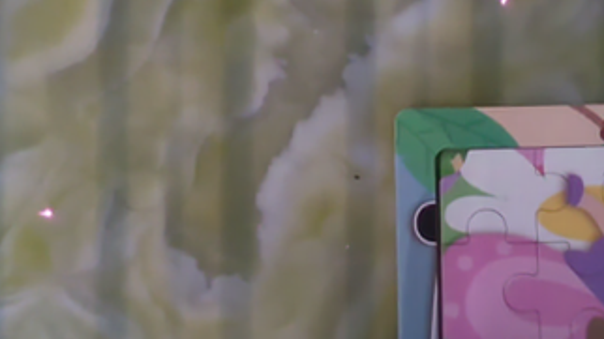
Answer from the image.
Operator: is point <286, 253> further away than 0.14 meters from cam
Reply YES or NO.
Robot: YES.
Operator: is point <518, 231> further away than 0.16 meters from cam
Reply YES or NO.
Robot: YES.
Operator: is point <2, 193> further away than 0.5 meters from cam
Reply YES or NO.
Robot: NO.
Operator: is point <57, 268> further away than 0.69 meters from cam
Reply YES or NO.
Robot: NO.
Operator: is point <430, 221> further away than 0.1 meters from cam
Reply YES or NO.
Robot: YES.
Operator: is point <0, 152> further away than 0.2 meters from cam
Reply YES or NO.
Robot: YES.
